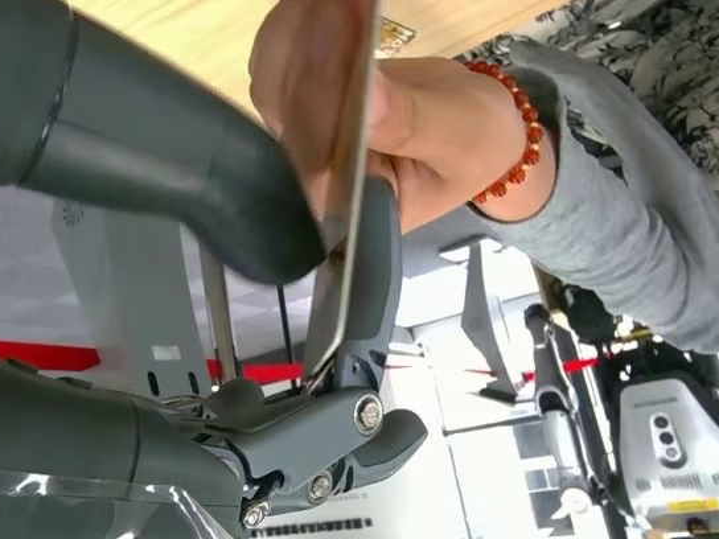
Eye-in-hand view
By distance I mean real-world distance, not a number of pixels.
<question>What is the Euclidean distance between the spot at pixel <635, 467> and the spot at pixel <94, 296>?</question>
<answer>About 4.9 feet</answer>
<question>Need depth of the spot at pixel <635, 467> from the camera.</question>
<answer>About 5.3 feet</answer>
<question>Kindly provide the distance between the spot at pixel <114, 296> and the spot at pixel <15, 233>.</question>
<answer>About 5.7 feet</answer>
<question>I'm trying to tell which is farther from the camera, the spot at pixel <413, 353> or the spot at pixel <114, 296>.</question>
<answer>The spot at pixel <413, 353></answer>
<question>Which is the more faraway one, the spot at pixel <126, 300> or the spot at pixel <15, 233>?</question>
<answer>The spot at pixel <15, 233></answer>
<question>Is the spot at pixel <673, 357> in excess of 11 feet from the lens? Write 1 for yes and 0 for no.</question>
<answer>0</answer>
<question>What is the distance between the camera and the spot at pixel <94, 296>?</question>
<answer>About 3.7 feet</answer>
